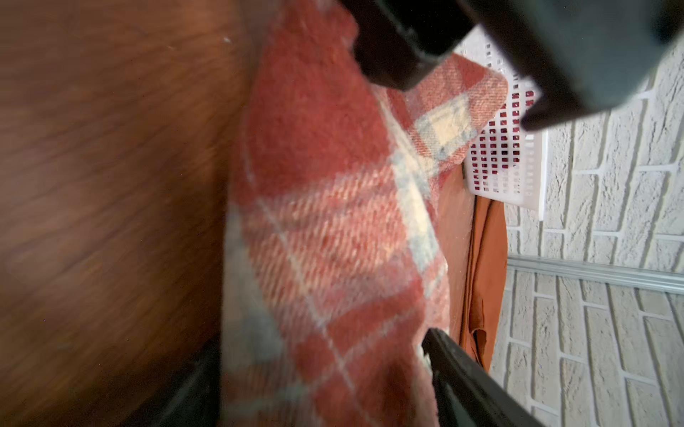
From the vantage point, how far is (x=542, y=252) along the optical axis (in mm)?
699

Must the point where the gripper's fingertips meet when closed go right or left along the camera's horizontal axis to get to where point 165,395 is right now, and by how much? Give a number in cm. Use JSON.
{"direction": "left", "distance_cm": 4.6}

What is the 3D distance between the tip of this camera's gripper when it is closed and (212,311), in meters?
0.054

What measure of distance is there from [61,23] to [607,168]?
807 mm

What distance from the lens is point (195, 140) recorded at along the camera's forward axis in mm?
93

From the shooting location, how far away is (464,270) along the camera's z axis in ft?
1.593

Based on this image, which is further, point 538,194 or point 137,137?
point 538,194

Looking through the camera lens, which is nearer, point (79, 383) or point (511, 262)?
point (79, 383)

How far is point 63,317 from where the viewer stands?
0.069 metres

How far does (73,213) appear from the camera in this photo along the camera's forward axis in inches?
2.72

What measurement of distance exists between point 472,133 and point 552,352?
2.081 feet

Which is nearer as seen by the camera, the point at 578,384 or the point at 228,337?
the point at 228,337

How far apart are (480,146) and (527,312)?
0.491 meters

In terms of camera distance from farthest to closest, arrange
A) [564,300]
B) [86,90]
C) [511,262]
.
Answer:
[511,262]
[564,300]
[86,90]

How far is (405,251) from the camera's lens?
0.277 feet

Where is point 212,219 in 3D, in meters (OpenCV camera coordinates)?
(-0.051, 0.003, 0.100)

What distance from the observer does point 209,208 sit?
9.9cm

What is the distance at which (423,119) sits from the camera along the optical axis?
5.77 inches

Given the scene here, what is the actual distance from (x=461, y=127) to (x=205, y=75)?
0.498 feet

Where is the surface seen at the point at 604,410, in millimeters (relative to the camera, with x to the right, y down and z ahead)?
(495, 339, 437)

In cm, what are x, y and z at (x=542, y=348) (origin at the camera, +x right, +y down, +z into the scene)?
(47.5, 29.0, 54.4)

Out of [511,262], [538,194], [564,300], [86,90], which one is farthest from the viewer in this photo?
[511,262]

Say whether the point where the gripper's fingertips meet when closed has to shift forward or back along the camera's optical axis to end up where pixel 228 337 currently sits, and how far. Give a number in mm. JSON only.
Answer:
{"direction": "back", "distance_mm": 21}

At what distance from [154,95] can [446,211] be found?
381 millimetres

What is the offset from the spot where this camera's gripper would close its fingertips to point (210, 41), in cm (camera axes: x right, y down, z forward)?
(-5.1, -11.5, 0.1)

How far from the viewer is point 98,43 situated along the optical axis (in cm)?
7.2
